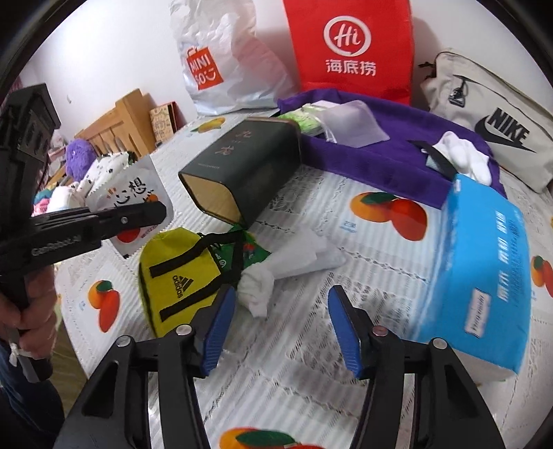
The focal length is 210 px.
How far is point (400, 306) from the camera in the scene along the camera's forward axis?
14.1cm

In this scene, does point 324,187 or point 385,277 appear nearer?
point 385,277

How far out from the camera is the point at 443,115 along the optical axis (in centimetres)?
25.2

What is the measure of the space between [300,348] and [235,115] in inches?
18.03

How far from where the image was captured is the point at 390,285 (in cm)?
15.3

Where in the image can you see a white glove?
(463, 152)

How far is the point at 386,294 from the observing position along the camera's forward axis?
149 mm

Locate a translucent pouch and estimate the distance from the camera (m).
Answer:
(353, 124), 0.263 m

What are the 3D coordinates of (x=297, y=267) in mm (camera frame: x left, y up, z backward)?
(-13, -25, -162)

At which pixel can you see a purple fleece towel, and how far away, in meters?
(397,152), 0.244 meters

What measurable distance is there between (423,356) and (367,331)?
0.03 meters

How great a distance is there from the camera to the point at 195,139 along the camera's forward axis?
0.38 meters

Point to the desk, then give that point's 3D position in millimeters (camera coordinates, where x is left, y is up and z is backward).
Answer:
[294,363], at (-9, -90, -130)

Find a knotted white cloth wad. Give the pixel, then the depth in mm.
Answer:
(259, 287), 154 mm

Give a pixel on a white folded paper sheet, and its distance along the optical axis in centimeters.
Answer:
(304,252), 16.6 centimeters

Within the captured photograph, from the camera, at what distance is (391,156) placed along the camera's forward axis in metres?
0.24

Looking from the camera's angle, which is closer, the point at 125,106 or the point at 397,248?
the point at 397,248

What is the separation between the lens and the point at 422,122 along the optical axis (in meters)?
0.27

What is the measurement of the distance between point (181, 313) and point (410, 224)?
0.710ft

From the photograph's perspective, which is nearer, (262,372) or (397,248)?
(262,372)

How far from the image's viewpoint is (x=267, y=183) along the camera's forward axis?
0.20 metres

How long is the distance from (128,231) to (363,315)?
170 mm

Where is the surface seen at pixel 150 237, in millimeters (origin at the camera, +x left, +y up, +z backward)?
(110, -2, -155)
